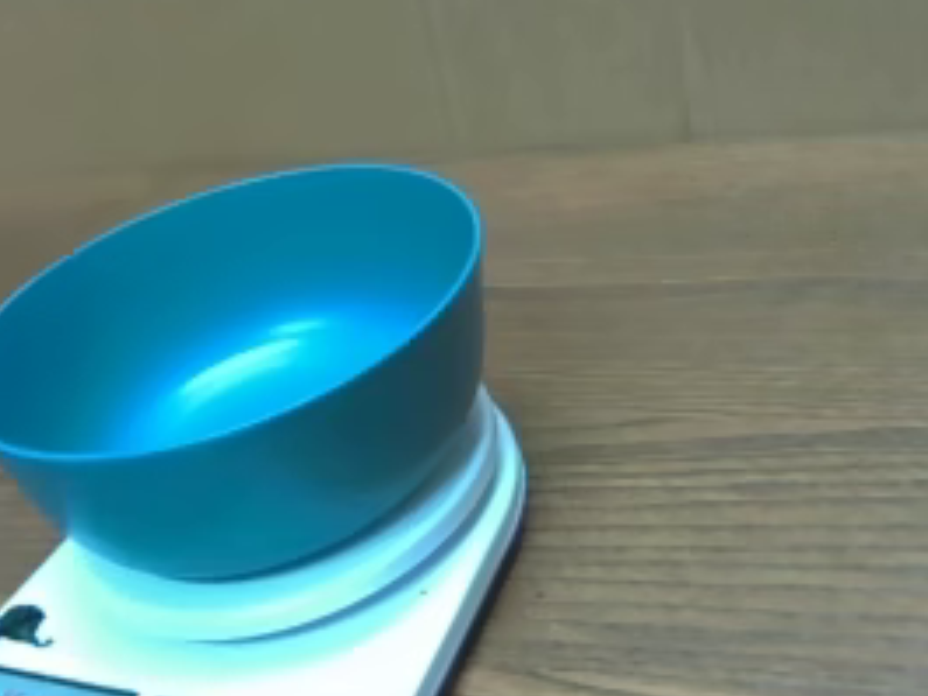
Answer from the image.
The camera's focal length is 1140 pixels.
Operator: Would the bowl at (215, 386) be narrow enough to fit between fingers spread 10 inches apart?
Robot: Yes.
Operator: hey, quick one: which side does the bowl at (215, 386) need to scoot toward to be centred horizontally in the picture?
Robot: Right.
